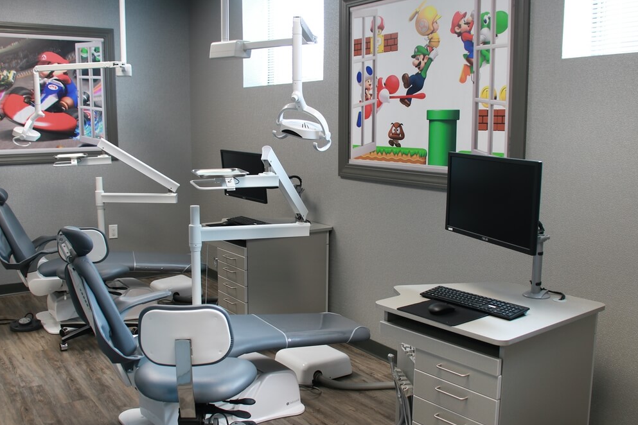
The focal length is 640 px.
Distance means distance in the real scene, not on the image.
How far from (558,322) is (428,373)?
49 centimetres

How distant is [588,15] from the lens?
8.74 feet

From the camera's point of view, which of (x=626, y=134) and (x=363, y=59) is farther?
(x=363, y=59)

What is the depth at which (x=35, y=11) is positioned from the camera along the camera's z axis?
5.00 meters

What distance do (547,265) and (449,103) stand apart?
37.4 inches

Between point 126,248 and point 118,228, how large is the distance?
0.64 feet

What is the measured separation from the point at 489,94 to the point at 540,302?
1058 millimetres

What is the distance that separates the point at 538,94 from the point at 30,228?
13.4 ft

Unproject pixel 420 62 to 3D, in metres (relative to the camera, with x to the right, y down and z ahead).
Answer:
(0.53, -0.79, 3.38)

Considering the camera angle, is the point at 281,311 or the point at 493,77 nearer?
the point at 493,77

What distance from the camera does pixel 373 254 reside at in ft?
12.4

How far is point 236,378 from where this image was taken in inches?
90.8

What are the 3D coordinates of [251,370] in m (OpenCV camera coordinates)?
(-0.25, 0.59, 2.41)

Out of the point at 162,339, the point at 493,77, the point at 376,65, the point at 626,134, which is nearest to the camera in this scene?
the point at 162,339

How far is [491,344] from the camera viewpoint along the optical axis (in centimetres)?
216

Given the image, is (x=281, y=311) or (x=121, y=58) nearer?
(x=281, y=311)

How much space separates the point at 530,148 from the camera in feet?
9.28

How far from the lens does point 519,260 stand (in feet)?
9.58

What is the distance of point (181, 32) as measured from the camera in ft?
18.7

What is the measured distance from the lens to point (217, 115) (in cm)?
539

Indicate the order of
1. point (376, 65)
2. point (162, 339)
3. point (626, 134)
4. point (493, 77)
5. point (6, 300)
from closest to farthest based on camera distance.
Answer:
point (162, 339) → point (626, 134) → point (493, 77) → point (376, 65) → point (6, 300)

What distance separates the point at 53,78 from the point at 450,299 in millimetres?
4015

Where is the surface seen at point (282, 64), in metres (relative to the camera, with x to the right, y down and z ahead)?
(-0.27, -1.11, 4.82)
